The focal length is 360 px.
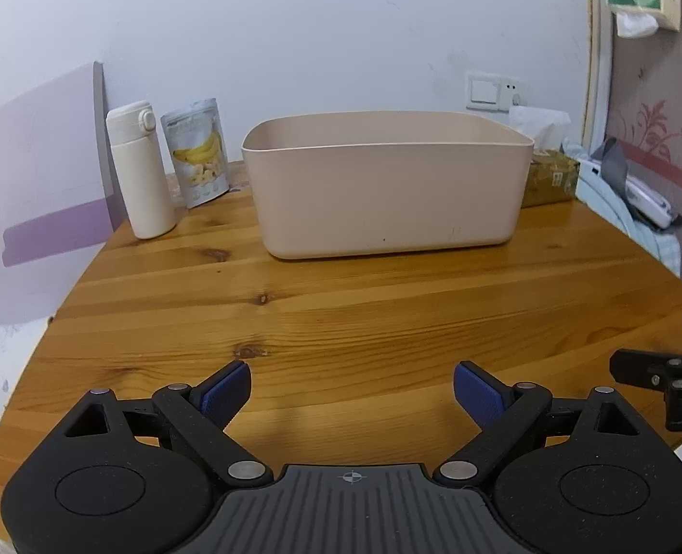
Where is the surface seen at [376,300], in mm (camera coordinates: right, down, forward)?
(30, 20, 305)

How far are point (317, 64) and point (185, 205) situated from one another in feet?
1.264

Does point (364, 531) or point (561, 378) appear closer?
point (364, 531)

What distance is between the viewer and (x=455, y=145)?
0.283 meters

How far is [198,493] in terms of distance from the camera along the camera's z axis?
0.052 metres

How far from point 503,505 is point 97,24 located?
89.3 centimetres

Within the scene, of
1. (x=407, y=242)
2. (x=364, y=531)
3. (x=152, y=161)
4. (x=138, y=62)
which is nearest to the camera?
(x=364, y=531)

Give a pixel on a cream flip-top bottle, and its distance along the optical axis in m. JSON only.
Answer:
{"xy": [139, 171], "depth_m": 0.384}

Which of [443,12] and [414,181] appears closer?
[414,181]

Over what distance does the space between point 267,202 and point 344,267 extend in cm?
9.7

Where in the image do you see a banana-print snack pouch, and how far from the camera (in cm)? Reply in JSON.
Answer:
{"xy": [197, 152], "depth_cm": 49.0}

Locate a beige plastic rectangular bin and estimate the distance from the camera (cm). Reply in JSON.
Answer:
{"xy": [386, 183], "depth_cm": 30.3}

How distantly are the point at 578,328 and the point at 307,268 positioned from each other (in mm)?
258

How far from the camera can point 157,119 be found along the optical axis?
63.0 cm

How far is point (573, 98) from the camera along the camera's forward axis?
0.725 m

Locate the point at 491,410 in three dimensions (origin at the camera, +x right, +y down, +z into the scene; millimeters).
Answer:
(49, 43, 104)

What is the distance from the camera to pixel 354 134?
46.4 cm

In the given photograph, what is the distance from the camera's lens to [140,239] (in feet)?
1.436

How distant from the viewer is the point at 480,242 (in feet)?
1.172

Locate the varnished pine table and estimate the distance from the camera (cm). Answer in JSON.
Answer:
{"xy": [354, 310], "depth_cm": 29.5}

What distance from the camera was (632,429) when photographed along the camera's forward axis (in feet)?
0.200
